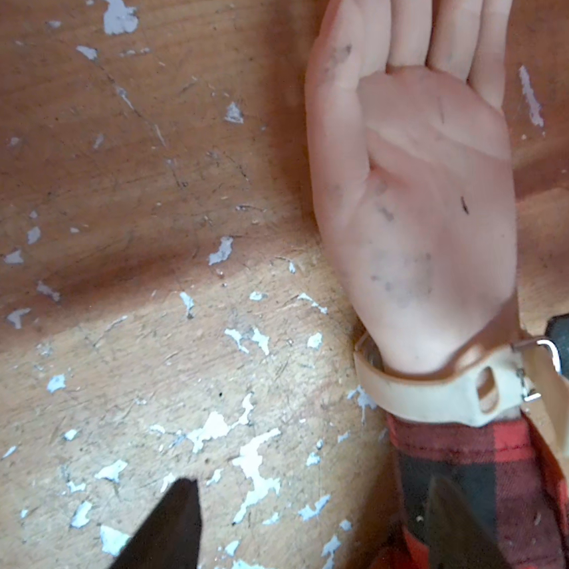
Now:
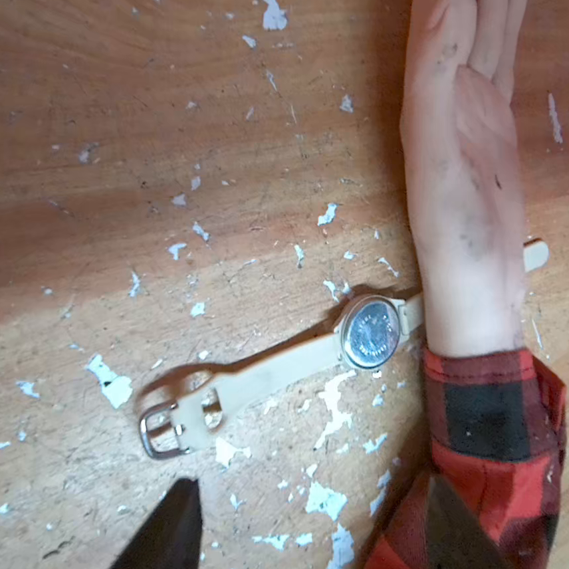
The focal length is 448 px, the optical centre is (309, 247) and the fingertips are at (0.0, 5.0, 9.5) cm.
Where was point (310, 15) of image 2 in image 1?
[170, 9]
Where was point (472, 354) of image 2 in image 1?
[421, 421]
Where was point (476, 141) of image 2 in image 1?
[426, 157]
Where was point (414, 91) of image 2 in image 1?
[308, 103]
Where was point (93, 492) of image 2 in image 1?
out of view
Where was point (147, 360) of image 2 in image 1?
out of view
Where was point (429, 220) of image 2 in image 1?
[336, 257]
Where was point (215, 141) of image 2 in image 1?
[53, 181]
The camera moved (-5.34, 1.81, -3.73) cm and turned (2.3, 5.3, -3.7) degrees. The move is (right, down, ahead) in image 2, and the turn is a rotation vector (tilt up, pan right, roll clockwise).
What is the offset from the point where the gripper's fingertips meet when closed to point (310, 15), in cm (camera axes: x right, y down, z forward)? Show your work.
Match in image 1: (170, 9)
Lens distortion: small
Corrected for the turn = (170, 9) rotated by (-2.3, -5.3, 3.7) degrees = (142, 15)
Parallax in x = 142 - 310 = -168 px
Pixels from centre = 142 - 309 = -167 px
Depth = (focal length · move right - pixels from centre · move ahead) / parallax = (448 · (-5.34) - (-167) · (-3.73)) / (-168) = (-2392.32 - 622.91) / (-168) = -3015.23 / (-168) = 17.9 cm
Right of the camera ≈ 0.0 cm
Down from the camera ≈ -8.7 cm
From the fingertips = (right, down, depth) - fingertips = (0.0, -8.7, 17.9) - (0.0, 5.0, 9.5) = (0.0, -13.7, 8.4) cm
Between the fingers? no
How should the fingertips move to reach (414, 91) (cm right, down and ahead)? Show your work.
Match in image 1: (308, 103)
Lens distortion: small
Corrected for the turn = (308, 103) rotated by (-2.3, -5.3, 3.7) degrees = (275, 121)
Parallax in x = 275 - 414 = -139 px
Pixels from centre = 275 - 309 = -34 px
Depth = (focal length · move right - pixels from centre · move ahead) / parallax = (448 · (-5.34) - (-34) · (-3.73)) / (-139) = (-2392.32 - 126.82) / (-139) = -2519.14 / (-139) = 18.1 cm
Right of the camera ≈ 4.2 cm
Down from the camera ≈ -5.9 cm
From the fingertips = (right, down, depth) - fingertips = (4.2, -5.9, 18.1) - (0.0, 5.0, 9.5) = (4.2, -10.9, 8.6) cm
Between the fingers? no
